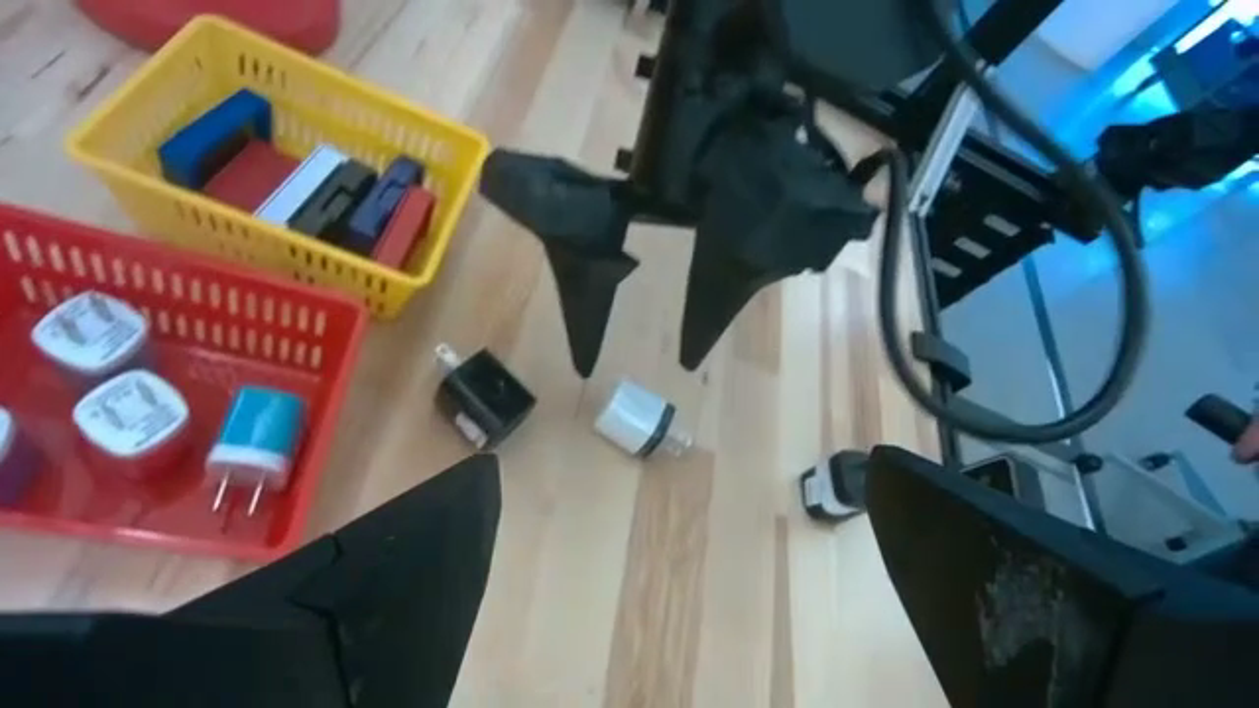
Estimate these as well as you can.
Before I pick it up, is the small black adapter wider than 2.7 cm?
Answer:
Yes.
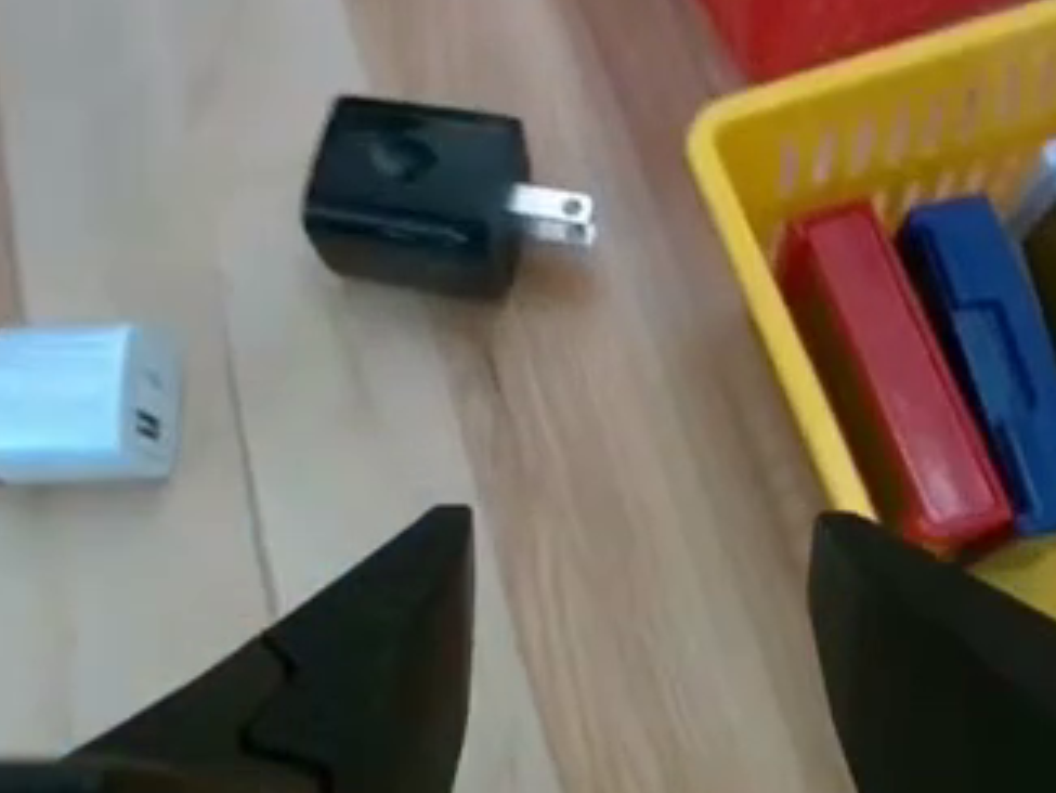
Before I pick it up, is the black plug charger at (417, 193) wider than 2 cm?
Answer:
Yes.
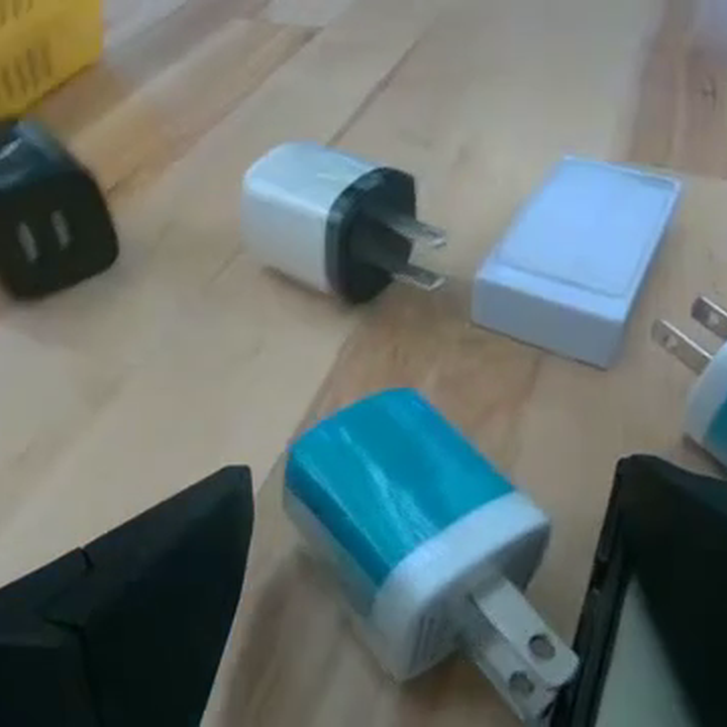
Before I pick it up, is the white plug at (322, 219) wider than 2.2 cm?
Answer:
Yes.
